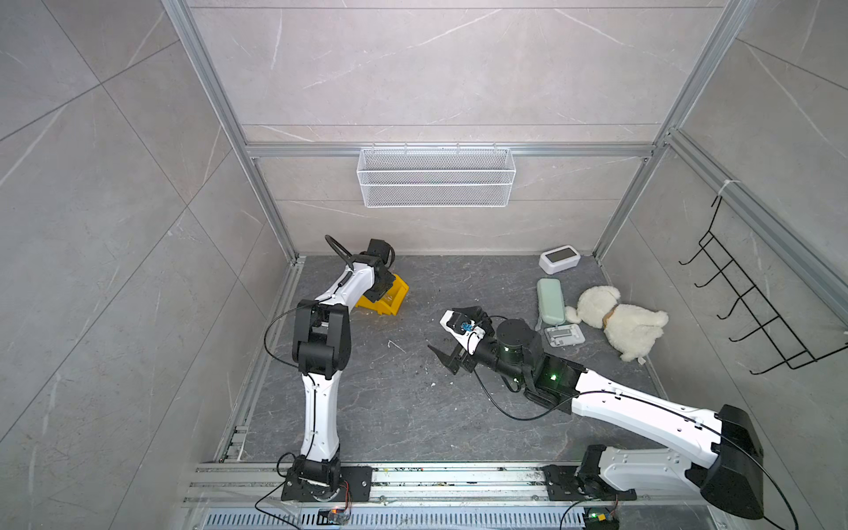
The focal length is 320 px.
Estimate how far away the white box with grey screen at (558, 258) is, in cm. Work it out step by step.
Endpoints: (538, 265), (578, 252)
True size: about 15.6 cm
Apparent size = sqrt((578 - 538)^2 + (265 - 252)^2) = 42 px
Depth = focal length * true size / apparent size = 320 * 15.6 / 42 = 118.9 cm
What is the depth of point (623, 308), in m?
0.953
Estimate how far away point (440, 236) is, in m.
1.222
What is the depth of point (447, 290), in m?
1.126
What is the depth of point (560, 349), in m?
0.985
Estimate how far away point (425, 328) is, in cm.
102.7
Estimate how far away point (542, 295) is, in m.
1.073
